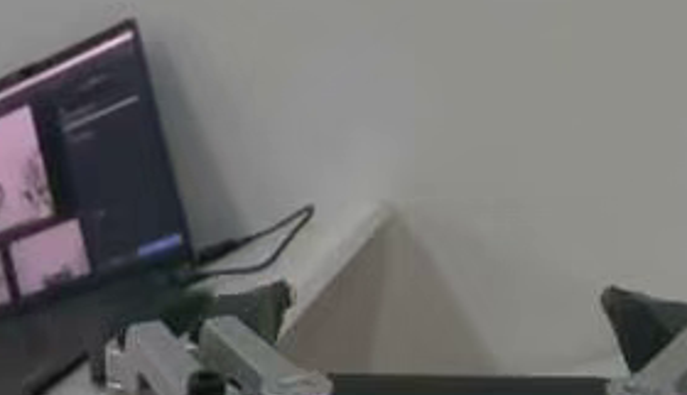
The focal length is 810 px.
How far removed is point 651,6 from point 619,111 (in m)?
0.09

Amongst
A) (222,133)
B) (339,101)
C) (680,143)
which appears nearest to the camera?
(680,143)

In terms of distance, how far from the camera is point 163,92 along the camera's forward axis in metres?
0.84

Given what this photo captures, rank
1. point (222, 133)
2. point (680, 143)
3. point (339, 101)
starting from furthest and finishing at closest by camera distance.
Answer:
point (222, 133)
point (339, 101)
point (680, 143)

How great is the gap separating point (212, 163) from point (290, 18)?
0.18 meters

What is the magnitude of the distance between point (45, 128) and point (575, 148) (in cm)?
54.2

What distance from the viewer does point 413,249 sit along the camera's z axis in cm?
79.0

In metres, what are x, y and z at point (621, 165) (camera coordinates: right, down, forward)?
(0.245, -0.028, 0.691)

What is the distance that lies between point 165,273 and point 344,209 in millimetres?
185

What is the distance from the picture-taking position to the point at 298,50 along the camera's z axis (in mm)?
775

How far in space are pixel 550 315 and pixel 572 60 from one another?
0.24 metres

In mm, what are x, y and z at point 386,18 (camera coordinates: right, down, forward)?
(40, -165, 732)

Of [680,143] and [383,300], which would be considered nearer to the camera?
[680,143]

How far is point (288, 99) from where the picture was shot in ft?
2.60

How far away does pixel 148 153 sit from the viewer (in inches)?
32.28

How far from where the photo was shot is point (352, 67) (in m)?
0.76

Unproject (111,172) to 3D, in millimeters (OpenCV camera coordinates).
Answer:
(-231, -27, 840)

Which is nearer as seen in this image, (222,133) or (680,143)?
(680,143)

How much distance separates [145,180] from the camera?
0.82 m

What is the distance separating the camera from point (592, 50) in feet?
2.20

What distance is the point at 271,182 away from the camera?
828 mm

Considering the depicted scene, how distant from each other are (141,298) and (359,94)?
0.27 m
